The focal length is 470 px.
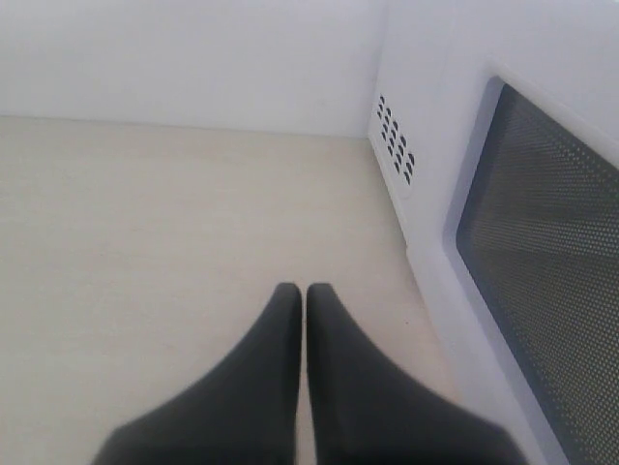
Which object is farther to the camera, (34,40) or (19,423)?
(34,40)

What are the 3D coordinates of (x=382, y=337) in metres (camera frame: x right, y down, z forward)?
(0.058, 0.099, 0.373)

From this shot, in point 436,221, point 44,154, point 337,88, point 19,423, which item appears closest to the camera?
point 19,423

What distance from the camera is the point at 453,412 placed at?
6.0 centimetres

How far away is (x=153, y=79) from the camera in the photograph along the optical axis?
63.4 centimetres

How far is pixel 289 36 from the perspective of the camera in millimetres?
612

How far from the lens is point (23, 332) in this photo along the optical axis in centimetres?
35.0

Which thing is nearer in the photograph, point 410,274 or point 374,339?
point 374,339

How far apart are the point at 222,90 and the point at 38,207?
277mm

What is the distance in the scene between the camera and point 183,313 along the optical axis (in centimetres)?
37.8

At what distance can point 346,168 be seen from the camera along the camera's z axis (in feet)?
2.03

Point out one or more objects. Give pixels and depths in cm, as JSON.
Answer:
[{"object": "white wall", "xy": [193, 59], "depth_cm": 62.2}]

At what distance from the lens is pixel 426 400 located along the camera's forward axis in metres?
0.06

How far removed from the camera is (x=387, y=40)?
1.950 ft

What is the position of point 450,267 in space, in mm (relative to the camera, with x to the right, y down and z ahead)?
(105, 42, 351)

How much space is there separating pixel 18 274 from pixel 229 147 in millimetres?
309

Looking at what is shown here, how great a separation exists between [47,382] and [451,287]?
28.1 centimetres

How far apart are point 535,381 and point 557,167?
10.9cm
